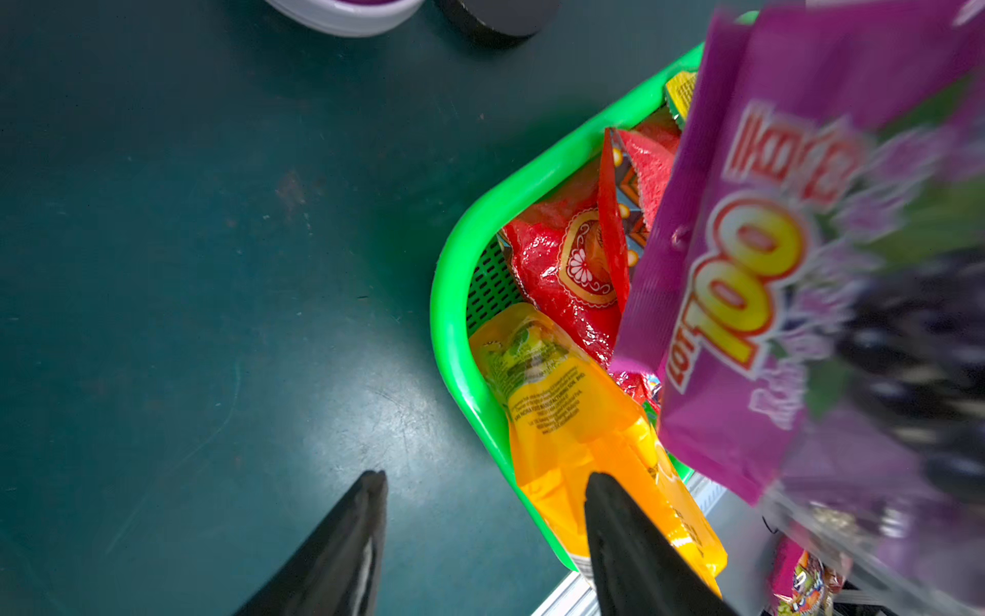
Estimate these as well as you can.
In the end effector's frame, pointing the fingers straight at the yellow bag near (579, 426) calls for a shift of 4.0 centimetres to the right and 2.5 centimetres down.
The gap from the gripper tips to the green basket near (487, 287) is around 14.4 centimetres.
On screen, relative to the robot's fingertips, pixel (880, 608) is lower.
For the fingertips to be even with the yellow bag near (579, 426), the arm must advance 4.7 centimetres.
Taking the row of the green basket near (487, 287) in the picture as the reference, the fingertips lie below it.
